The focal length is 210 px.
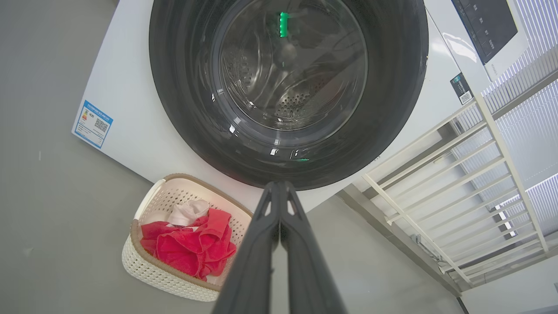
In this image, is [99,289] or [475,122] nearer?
[99,289]

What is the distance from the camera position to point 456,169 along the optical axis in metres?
1.612

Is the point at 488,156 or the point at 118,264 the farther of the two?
the point at 488,156

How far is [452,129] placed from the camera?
1475 mm

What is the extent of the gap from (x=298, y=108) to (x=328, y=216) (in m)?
0.964

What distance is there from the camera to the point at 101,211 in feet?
1.557

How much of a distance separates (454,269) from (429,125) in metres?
2.540

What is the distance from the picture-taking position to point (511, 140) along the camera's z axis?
57.19 inches

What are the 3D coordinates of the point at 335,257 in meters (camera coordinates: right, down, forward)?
(0.278, 0.451, 1.081)

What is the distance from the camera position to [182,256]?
1.346 ft

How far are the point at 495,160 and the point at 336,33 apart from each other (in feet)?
6.118

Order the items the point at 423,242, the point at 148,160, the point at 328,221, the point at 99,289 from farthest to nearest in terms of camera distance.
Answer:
the point at 423,242
the point at 328,221
the point at 148,160
the point at 99,289

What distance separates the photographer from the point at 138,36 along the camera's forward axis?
37.7 cm

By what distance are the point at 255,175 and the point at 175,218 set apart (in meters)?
0.246

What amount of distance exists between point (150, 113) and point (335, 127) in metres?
0.410

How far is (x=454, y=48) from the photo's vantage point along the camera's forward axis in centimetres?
37.4

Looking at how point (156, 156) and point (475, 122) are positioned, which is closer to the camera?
point (156, 156)

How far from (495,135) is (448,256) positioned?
1353mm

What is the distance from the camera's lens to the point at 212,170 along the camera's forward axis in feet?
1.786

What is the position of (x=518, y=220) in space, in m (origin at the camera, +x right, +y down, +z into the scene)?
(2.130, 0.463, 1.796)

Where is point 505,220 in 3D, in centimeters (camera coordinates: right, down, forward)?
(197.4, 44.7, 178.1)

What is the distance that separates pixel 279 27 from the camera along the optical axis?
0.397 m

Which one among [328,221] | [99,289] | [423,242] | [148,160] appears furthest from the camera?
[423,242]
